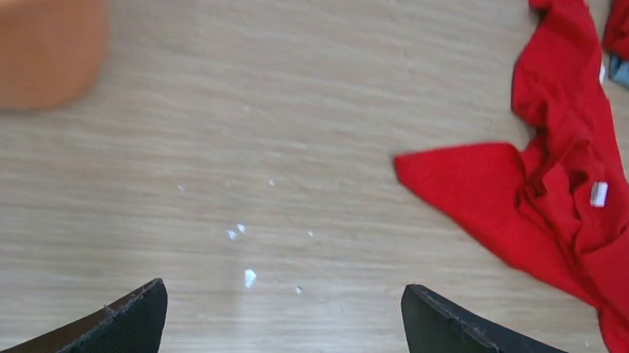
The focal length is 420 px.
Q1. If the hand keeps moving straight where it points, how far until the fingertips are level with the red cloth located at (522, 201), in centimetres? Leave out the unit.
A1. 24.5

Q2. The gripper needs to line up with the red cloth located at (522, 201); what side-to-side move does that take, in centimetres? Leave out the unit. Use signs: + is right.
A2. 25.6

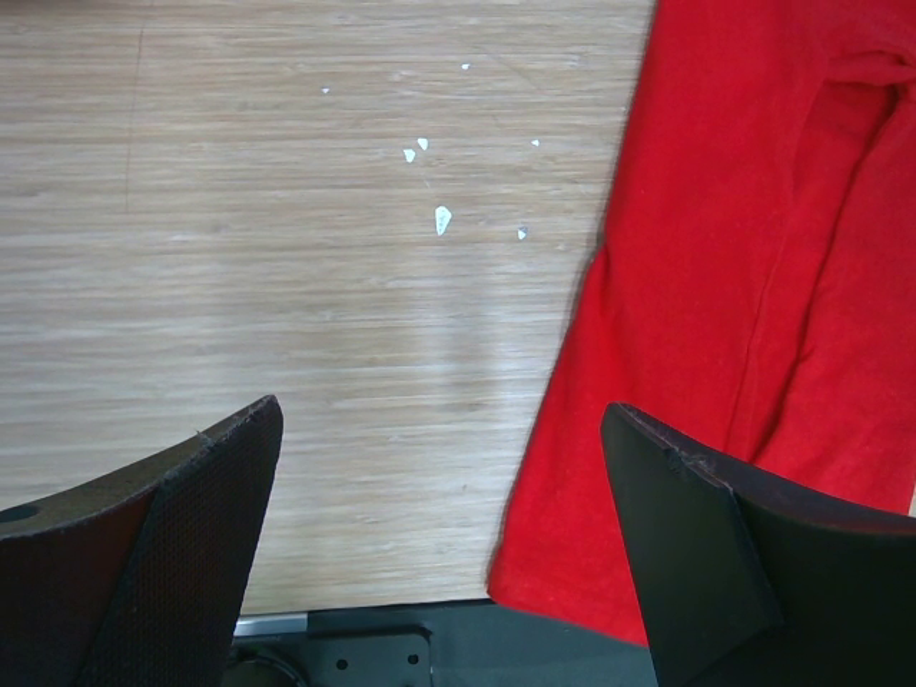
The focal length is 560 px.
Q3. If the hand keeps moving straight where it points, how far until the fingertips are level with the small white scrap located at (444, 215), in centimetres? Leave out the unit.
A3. 18.3

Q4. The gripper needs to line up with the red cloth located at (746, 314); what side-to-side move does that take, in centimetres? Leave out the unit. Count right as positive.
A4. 17.6

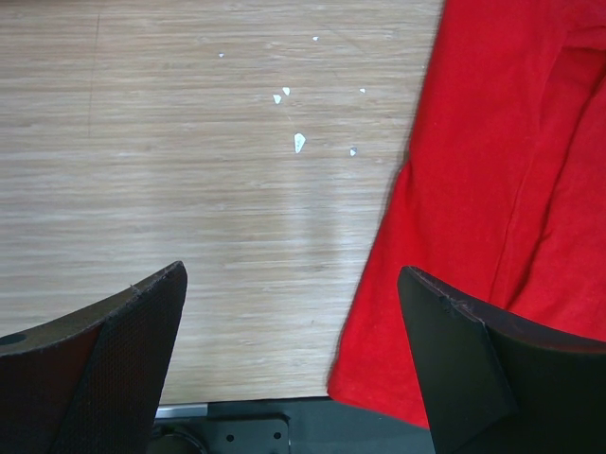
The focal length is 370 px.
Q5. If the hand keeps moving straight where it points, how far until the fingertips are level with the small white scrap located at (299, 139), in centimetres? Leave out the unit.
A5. 18.0

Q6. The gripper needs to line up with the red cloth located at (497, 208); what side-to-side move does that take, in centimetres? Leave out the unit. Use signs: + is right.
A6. 17.4

